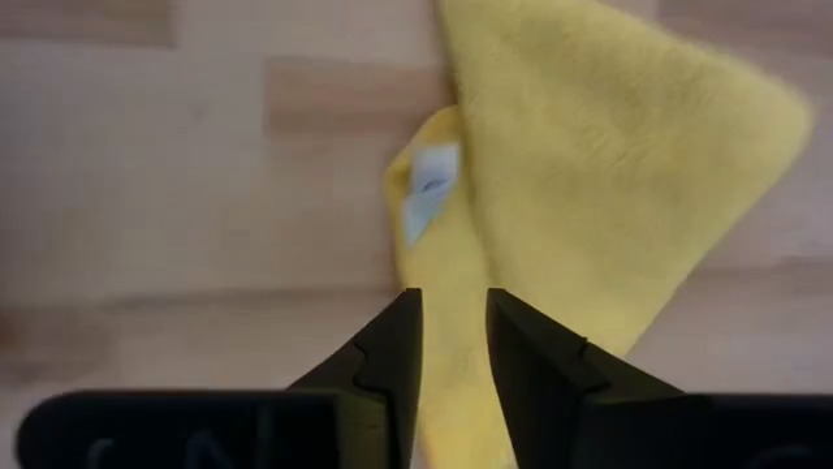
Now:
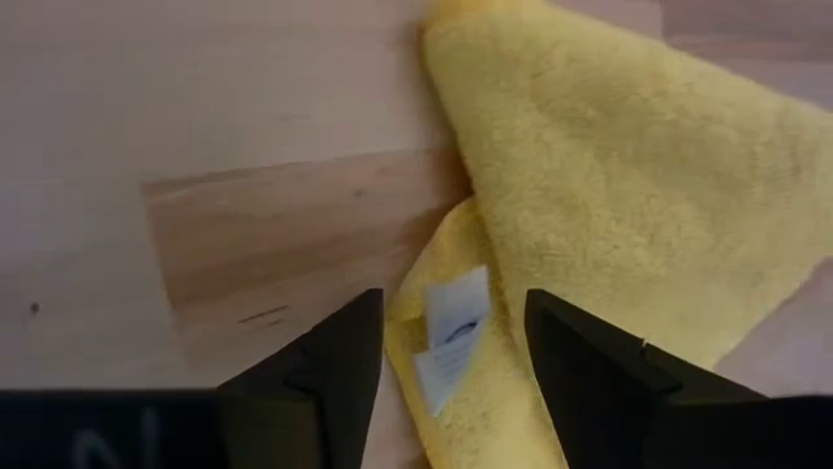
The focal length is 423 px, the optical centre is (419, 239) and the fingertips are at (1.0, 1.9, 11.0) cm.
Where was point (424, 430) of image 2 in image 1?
[399, 251]
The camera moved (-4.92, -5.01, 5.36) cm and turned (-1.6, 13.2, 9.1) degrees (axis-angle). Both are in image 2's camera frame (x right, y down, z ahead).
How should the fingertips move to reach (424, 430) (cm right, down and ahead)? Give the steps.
In image 1: (399, 251)
Lens distortion: small
Without the rotation = (399, 251) rotated by (1.6, -13.2, -9.1) degrees = (300, 250)
Disparity in y = 250 − 430 = -180 px
Pixels from centre = 250 − 239 = 11 px
Depth = (focal length × move down − pixels from centre × move ahead) / disparity = (423 × (-5.01) − 11 × 5.36) / (-180) = (-2119.23 − 58.96) / (-180) = -2178.19 / (-180) = 12.1 cm
Right of the camera = (x − centre x) × depth / focal length = (424 − 419) × 12.1 / 423 = 0.1 cm
Down from the camera = (y − centre y) × depth / focal length = (430 − 239) × 12.1 / 423 = 5.5 cm
Offset = (right, down, depth) − fingertips = (0.1, 5.5, 12.1) − (1.0, 1.9, 11.0) = (-0.9, 3.6, 1.1) cm
Would closing now pinch that exact spot? no
